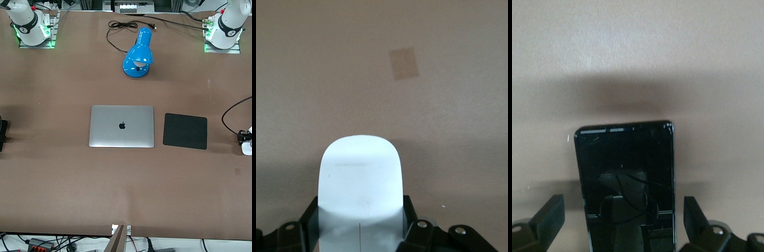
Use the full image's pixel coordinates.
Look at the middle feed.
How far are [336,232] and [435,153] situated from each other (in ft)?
0.348

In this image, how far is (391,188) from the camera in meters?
0.138

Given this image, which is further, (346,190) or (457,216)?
(457,216)

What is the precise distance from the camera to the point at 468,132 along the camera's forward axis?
0.616 ft

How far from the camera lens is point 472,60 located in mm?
193

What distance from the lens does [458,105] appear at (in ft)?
0.623

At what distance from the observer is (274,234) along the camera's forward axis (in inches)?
4.46

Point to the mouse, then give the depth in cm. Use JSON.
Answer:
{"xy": [360, 173], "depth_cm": 13.9}

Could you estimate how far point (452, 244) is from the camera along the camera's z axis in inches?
3.99

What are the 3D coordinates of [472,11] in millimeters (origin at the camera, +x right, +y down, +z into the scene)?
(87, -109, 198)

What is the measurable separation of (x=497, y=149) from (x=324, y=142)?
6.21 inches

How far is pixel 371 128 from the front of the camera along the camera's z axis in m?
0.187

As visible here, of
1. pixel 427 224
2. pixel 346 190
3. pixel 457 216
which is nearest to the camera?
pixel 427 224

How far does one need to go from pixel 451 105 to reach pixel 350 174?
0.366 feet

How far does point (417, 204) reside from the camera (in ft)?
0.597

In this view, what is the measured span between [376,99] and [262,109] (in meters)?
0.108

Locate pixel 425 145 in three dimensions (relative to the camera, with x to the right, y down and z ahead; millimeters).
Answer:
(39, 17, 186)
